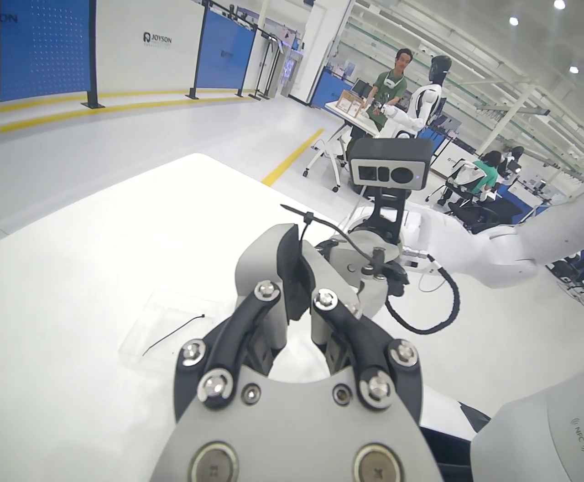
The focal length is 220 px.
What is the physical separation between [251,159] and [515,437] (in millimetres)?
2692

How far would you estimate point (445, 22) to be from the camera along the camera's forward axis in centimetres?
385.0

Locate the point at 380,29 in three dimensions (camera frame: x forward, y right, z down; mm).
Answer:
(4757, 1918, -4923)

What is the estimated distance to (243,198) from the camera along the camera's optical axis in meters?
0.619

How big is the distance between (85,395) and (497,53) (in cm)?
676.4

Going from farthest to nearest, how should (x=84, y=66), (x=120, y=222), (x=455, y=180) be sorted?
(x=455, y=180)
(x=84, y=66)
(x=120, y=222)

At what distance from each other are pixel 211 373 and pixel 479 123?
23.571 feet

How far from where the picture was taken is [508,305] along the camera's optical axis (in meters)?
2.298

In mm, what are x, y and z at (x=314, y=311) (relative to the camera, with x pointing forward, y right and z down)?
(88, 7, 29)

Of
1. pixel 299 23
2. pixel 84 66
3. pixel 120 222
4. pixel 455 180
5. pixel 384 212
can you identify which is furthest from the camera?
pixel 299 23

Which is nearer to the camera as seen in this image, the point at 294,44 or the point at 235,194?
the point at 235,194

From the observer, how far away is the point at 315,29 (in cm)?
457.6

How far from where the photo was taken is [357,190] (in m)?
2.887

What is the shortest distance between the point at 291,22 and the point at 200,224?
21.089ft

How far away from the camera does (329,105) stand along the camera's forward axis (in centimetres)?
209.9

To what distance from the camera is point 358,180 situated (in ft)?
0.672

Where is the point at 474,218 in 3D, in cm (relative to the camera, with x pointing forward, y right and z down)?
(292.0, 243.6, -30.9)

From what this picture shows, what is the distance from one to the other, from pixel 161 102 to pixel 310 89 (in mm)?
3911

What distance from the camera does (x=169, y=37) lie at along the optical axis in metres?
2.262

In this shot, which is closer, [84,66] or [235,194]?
[235,194]

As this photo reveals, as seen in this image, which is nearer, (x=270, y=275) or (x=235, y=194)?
(x=270, y=275)

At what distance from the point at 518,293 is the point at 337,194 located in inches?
103.24

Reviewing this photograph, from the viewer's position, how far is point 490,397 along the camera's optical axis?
54.46 inches
